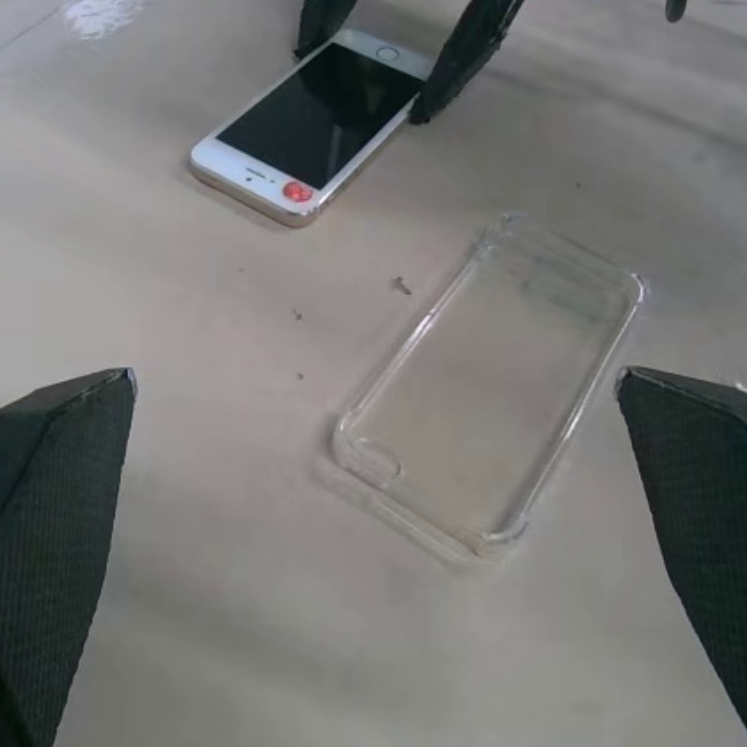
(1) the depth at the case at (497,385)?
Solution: 9in
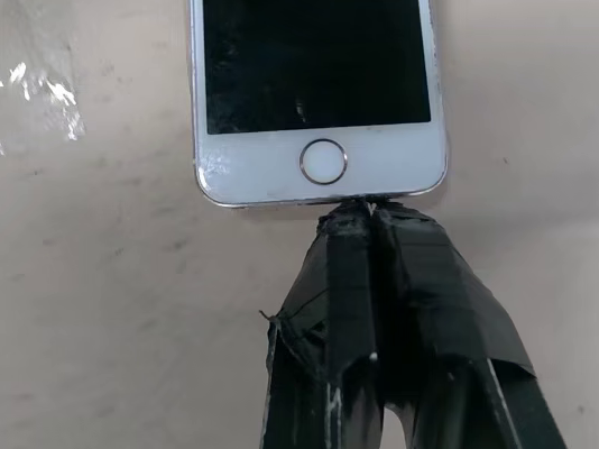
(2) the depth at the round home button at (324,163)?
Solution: 4in
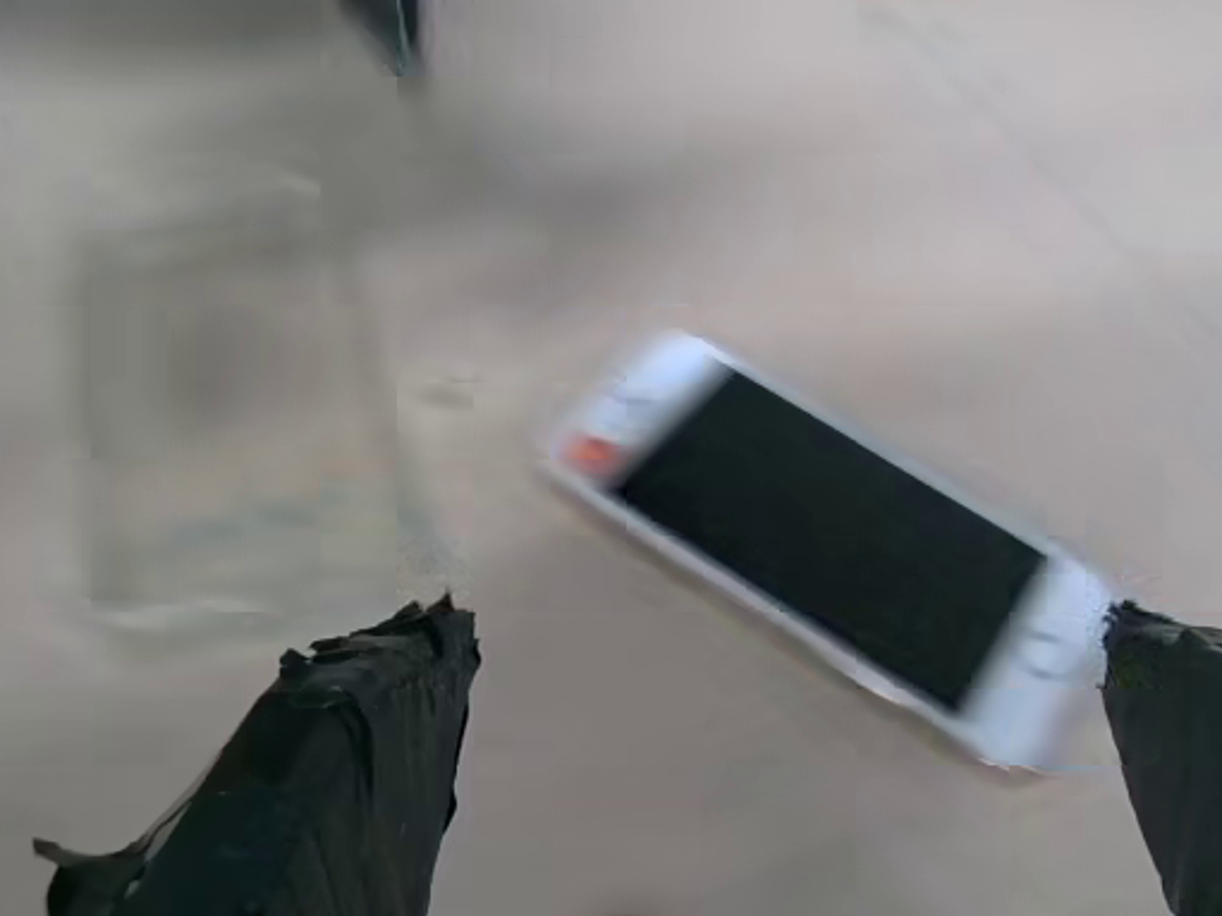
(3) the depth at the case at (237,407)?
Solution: 8in
